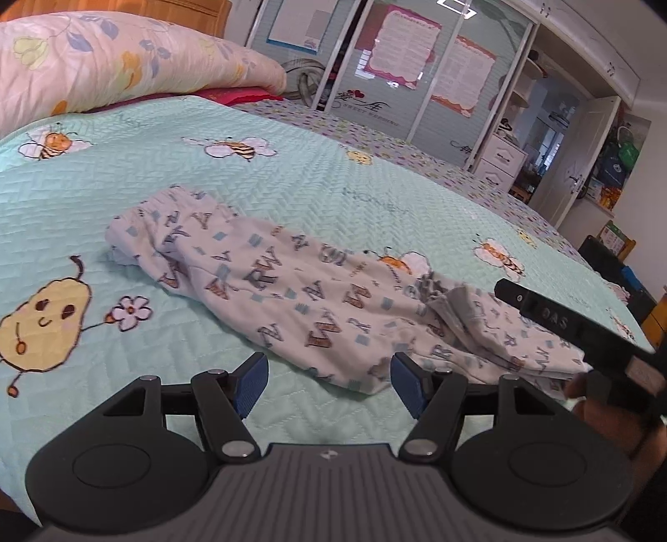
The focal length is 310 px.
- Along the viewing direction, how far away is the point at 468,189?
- ~1079 millimetres.
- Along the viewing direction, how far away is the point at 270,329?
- ~213 millimetres.
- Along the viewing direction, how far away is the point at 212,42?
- ~689 millimetres.
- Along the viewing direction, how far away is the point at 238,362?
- ~194 millimetres.
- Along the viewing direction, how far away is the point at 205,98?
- ~823 millimetres.
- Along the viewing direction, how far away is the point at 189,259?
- ~219 millimetres.
